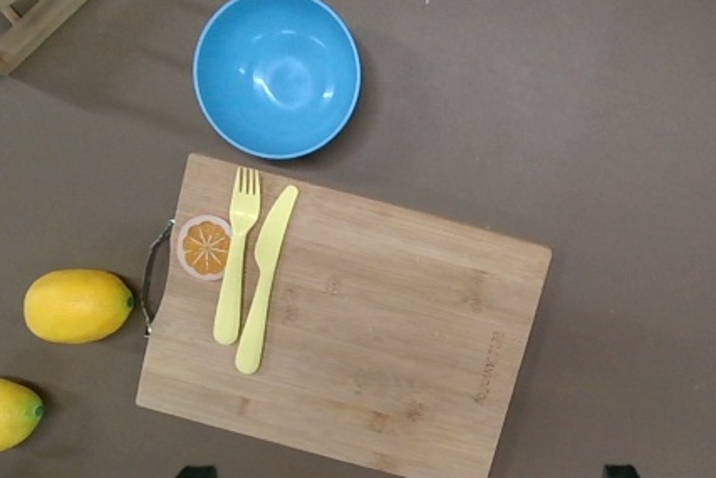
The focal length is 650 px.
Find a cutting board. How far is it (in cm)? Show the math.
Pixel: (401, 309)
Endpoints: (168, 280), (516, 372)
Span in the image = sqrt((516 - 168)^2 + (372 - 280)^2) = 360 px
Actual span ≈ 32.3 cm
Depth = focal length * actual span / span in the image = 650 * 32.3 / 360 = 58.3 cm
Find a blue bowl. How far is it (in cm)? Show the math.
Pixel: (277, 71)
Endpoints: (193, 73), (359, 73)
Span in the image = 359 - 193 = 166 px
Actual span ≈ 13.4 cm
Depth = focal length * actual span / span in the image = 650 * 13.4 / 166 = 52.5 cm
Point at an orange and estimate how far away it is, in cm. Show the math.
Pixel: (203, 242)
Endpoints: (203, 215), (203, 279)
Span in the image = 279 - 215 = 64 px
Actual span ≈ 5.7 cm
Depth = focal length * actual span / span in the image = 650 * 5.7 / 64 = 57.9 cm
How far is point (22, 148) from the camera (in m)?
0.582
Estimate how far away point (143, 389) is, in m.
0.590
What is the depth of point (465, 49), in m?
0.571
